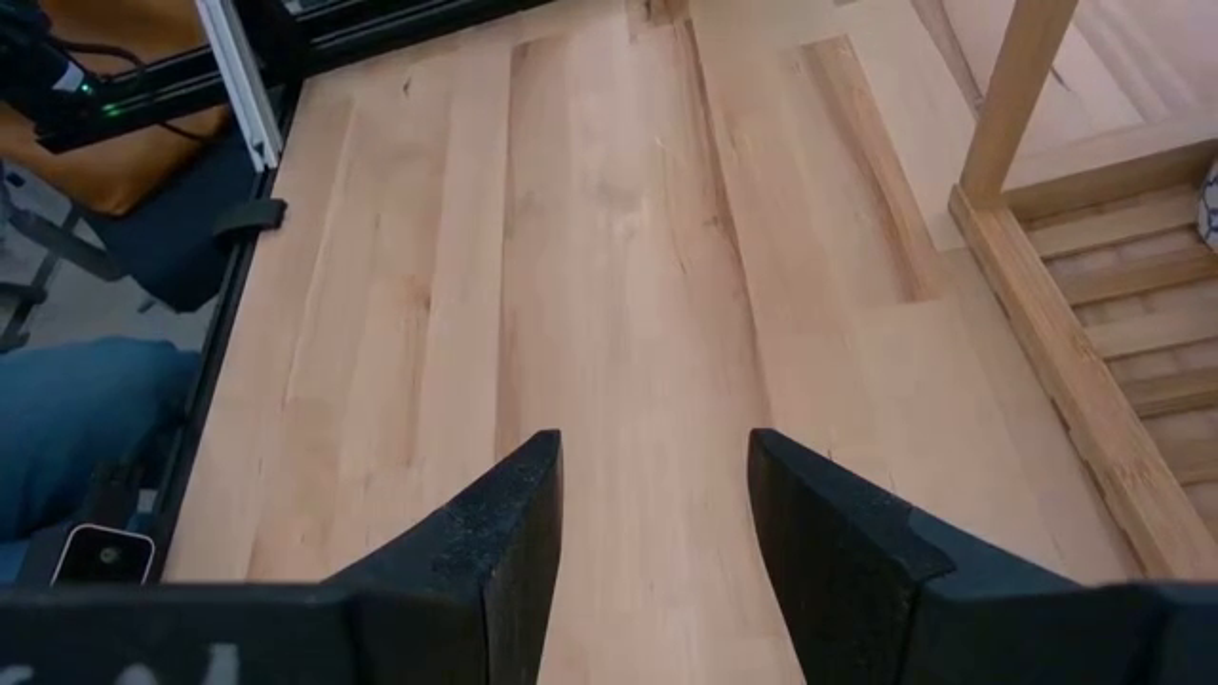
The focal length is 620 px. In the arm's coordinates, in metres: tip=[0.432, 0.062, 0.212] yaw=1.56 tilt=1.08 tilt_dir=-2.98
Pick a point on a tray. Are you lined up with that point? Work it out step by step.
Tray: pixel (1078, 377)
Spot straight below the gripper: (761, 664)
Offset right in the picture ≈ 0.134 m
Offset up in the picture ≈ 0.083 m
Picture right, in the arm's axes = (cos(yaw), sin(yaw)) = (cos(1.56), sin(1.56)) = (0.011, 1.000)
Picture up, in the arm's axes = (-sin(yaw), cos(yaw)) = (-1.000, 0.011)
Move = offset right × picture right + offset up × picture up = 0.134 × (0.011, 1.000) + 0.083 × (-1.000, 0.011) = (-0.082, 0.135) m
Goal = tip + move = (0.432, 0.062) + (-0.082, 0.135) = (0.350, 0.197) m
Length of the move = √((-0.082)² + 0.135²) = 0.158 m
Lined up (within 0.02 m)? 0.158 ≥ 0.02, so no
